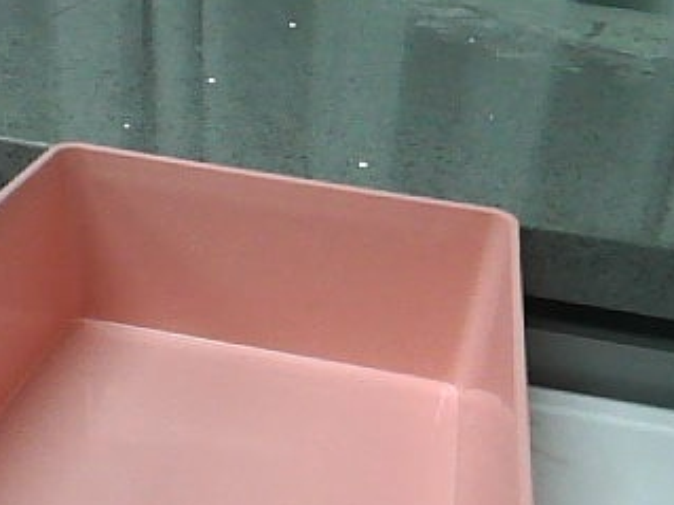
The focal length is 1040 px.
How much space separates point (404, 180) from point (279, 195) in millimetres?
89

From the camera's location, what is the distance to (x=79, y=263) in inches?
21.83

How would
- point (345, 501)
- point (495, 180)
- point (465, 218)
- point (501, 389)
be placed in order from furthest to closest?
point (495, 180) → point (465, 218) → point (345, 501) → point (501, 389)

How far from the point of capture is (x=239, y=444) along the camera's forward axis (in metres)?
0.48

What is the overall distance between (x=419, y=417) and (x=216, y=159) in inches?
7.08

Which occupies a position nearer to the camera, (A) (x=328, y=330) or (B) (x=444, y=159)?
(A) (x=328, y=330)

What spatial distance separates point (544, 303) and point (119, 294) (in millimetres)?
232

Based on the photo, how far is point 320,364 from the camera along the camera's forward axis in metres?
0.56

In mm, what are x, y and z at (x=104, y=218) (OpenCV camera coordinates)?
(-122, -18, 543)

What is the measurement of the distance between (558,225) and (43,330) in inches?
10.68

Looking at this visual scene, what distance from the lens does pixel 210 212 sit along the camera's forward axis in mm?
534

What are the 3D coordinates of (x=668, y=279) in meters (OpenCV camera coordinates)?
(0.169, 0.015, 0.546)

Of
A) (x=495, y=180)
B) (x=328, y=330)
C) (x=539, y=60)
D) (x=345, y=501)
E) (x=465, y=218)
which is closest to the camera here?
(x=345, y=501)

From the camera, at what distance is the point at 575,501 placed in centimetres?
49.1

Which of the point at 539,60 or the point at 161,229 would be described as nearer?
the point at 161,229

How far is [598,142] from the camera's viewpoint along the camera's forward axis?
69.3 centimetres

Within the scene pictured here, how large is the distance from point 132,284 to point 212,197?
7.1 cm

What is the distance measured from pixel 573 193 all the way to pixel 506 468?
274 mm

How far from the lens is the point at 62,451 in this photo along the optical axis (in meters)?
0.46

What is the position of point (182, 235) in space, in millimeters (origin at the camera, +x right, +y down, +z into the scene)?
(-81, -9, 542)

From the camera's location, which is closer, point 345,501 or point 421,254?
point 345,501

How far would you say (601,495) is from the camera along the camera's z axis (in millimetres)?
499

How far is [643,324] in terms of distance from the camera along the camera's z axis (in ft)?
1.89
